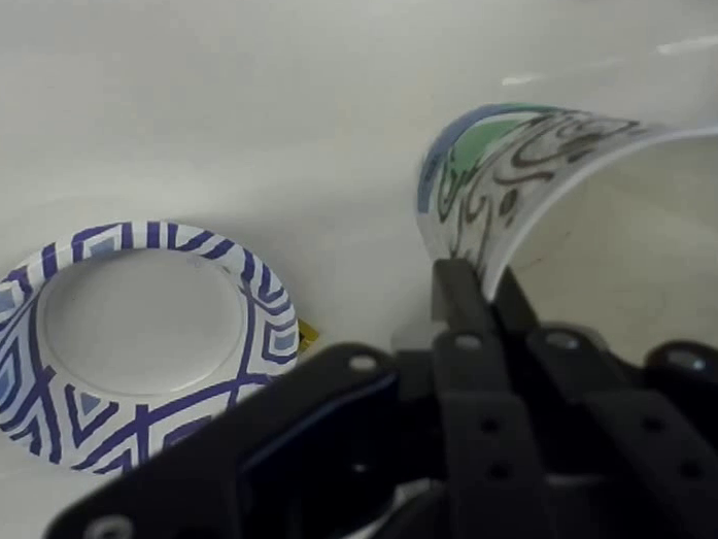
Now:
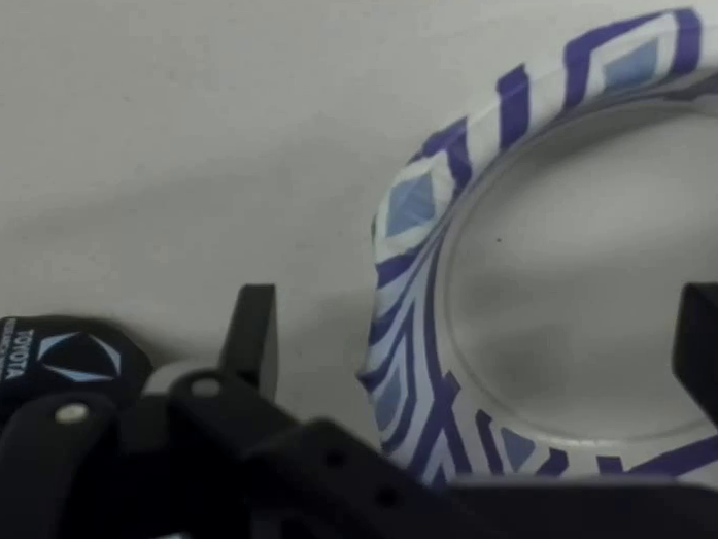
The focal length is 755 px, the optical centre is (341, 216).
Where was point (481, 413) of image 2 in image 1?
[68, 386]
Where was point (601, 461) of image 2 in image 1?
[137, 407]
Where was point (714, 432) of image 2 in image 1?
[196, 390]
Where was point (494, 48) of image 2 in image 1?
[62, 212]
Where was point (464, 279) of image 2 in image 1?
[55, 319]
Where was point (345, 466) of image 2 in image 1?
on the gripper
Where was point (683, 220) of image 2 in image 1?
[170, 290]
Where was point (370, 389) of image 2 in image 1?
out of view
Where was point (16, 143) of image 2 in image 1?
out of view
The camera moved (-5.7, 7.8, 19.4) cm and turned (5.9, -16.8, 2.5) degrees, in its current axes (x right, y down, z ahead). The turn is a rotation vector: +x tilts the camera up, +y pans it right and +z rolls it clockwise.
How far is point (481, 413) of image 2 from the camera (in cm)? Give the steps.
In image 1: (68, 386)
Lens distortion: small
Without the rotation = (68, 386) rotated by (-5.9, 16.8, -2.5) degrees = (305, 465)
Parallax in x = 305 - 481 = -176 px
Pixels from centre = 305 - 341 = -36 px
Depth = (focal length * move right - pixels from centre * move ahead) / parallax = (755 * (-5.7) - (-36) * 19.4) / (-176) = (-4303.5 - (-698.4)) / (-176) = -3605.1 / (-176) = 20.5 cm
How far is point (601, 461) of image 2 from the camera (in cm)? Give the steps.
In image 1: (137, 407)
Lens distortion: small
Without the rotation = (137, 407) rotated by (-5.9, 16.8, -2.5) degrees = (371, 489)
Parallax in x = 371 - 601 = -230 px
Pixels from centre = 371 - 341 = 30 px
Depth = (focal length * move right - pixels from centre * move ahead) / parallax = (755 * (-5.7) - 30 * 19.4) / (-230) = (-4303.5 - 582) / (-230) = -4885.5 / (-230) = 21.2 cm
